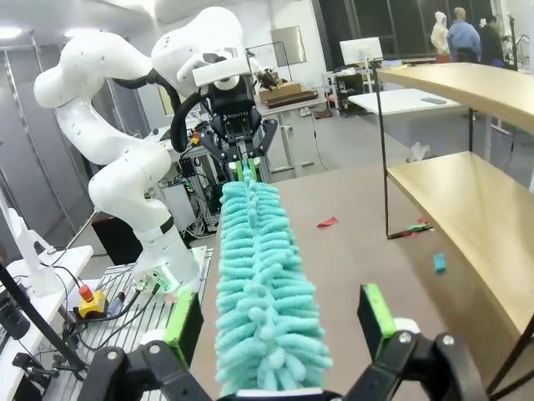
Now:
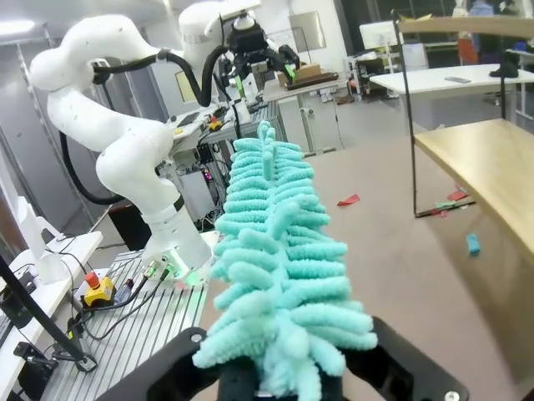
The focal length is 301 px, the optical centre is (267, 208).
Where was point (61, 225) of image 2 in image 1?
[43, 234]
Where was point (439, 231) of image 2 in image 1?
[409, 252]
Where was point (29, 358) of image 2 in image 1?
[29, 369]
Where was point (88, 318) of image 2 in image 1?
[83, 329]
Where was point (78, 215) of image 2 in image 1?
[59, 225]
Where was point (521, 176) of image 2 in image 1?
[479, 209]
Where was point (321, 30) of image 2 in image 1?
[302, 45]
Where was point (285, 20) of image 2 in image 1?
[267, 34]
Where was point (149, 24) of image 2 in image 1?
[134, 34]
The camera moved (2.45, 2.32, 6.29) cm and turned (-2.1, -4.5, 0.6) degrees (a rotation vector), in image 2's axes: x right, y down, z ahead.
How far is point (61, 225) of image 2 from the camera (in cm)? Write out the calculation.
In image 1: (43, 234)
Lens distortion: too large to triangulate
Depth ≈ 279.1 cm
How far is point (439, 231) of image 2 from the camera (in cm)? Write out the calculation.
In image 1: (409, 252)
Lens distortion: too large to triangulate
Depth ≈ 46.6 cm
